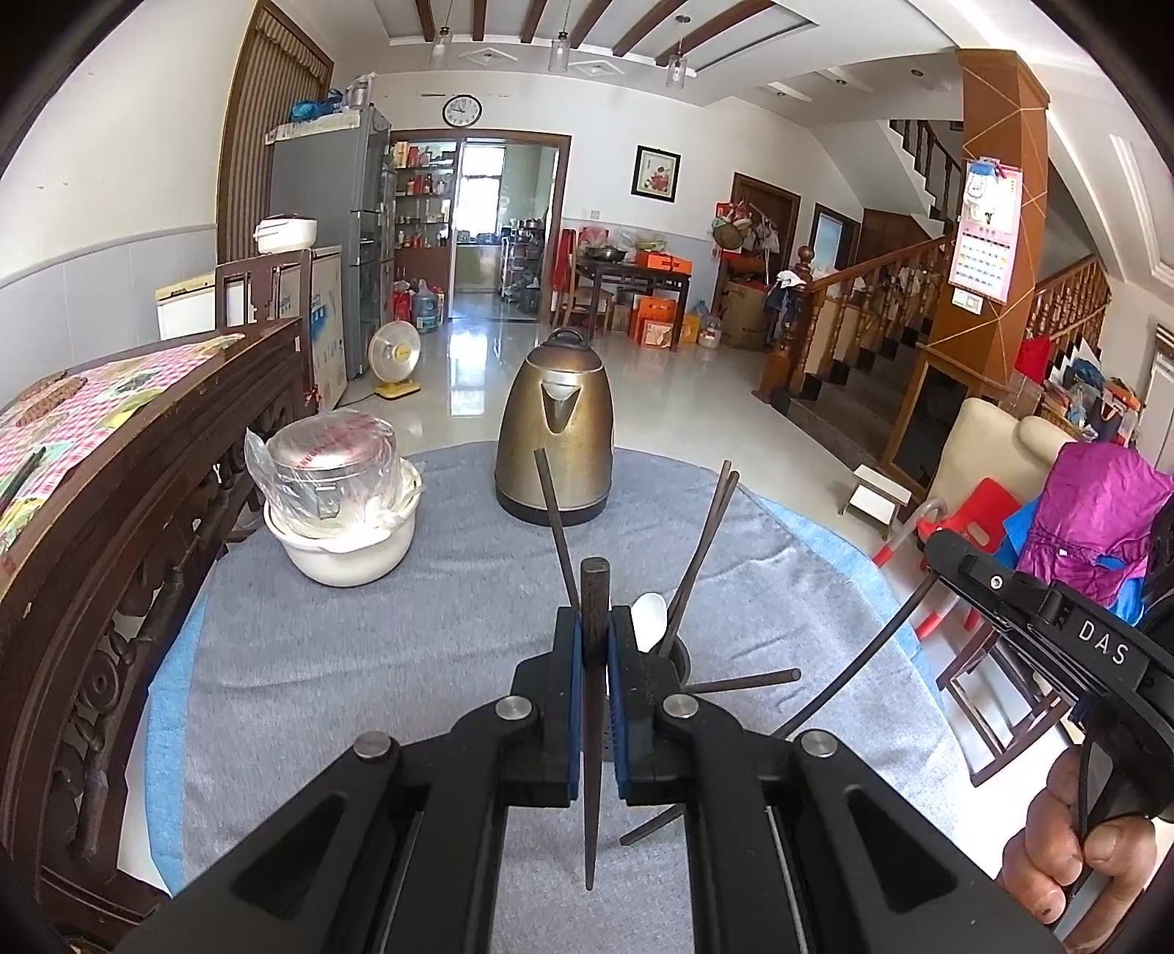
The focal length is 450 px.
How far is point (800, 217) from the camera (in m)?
4.162
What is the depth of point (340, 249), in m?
1.874
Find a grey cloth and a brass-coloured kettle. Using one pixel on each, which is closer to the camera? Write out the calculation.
Grey cloth: at (299, 664), depth ≈ 34.1 cm
Brass-coloured kettle: at (560, 395), depth ≈ 49.1 cm
Depths: 34.1 < 49.1
Answer: grey cloth
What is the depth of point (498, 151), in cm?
343.4
